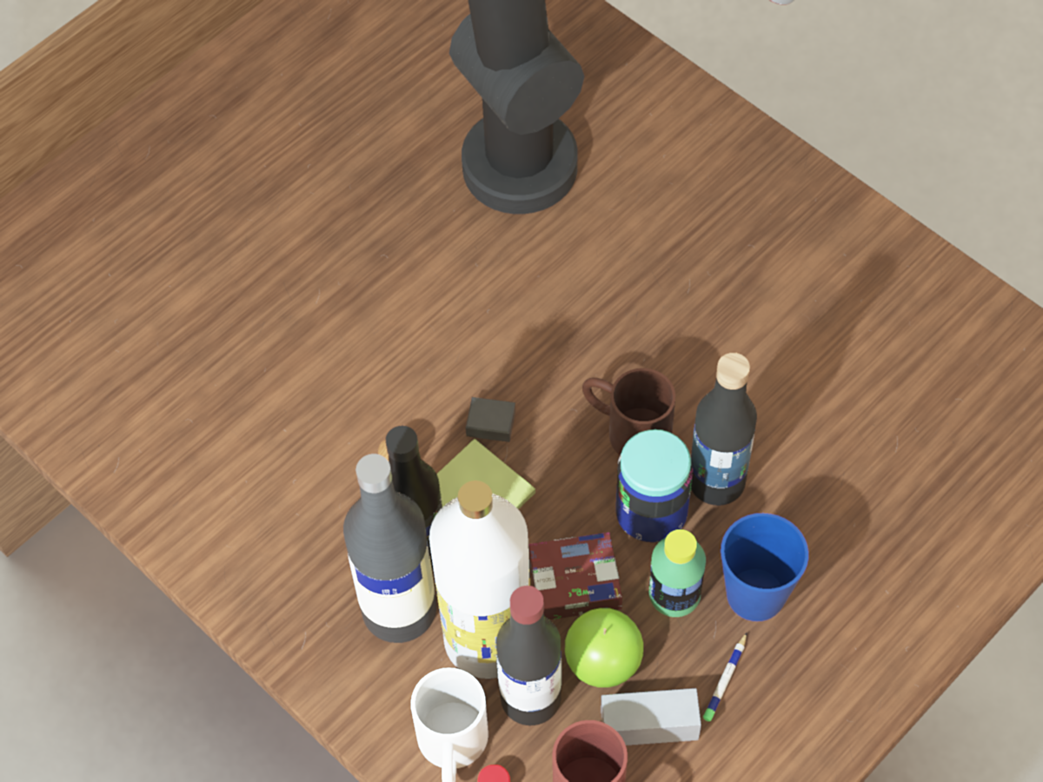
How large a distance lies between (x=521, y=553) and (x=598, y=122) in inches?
28.08

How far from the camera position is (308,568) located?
1.968 metres

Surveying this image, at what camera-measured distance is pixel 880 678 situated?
1.895m

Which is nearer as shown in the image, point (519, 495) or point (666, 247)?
point (519, 495)

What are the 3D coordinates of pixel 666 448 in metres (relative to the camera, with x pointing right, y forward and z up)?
(0.143, 1.896, -0.057)

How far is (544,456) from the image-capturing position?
2.028 m

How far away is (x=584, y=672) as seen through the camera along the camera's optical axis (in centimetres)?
185.4

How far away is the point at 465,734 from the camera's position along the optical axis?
1788 millimetres

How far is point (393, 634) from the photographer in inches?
75.05

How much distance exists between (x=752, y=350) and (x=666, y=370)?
0.098 metres

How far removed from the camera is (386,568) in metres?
1.773

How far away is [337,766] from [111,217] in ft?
2.660

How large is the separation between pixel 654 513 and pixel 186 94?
80.5cm

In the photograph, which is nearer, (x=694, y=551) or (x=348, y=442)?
(x=694, y=551)

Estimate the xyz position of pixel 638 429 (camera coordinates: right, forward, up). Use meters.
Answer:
(0.120, 1.961, -0.040)

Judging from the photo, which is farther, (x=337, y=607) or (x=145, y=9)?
(x=145, y=9)

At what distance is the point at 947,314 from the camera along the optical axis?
2106mm
